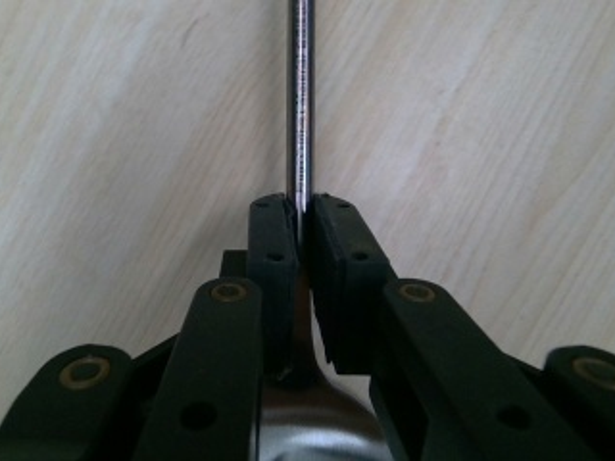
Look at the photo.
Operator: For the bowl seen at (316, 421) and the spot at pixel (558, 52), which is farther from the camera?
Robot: the spot at pixel (558, 52)
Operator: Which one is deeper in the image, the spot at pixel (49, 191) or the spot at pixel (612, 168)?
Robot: the spot at pixel (612, 168)
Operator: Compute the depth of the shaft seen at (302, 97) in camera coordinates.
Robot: 95 mm
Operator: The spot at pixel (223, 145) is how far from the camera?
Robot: 112 mm
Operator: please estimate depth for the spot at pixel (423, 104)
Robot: 122 mm
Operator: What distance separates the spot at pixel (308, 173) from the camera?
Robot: 98 mm
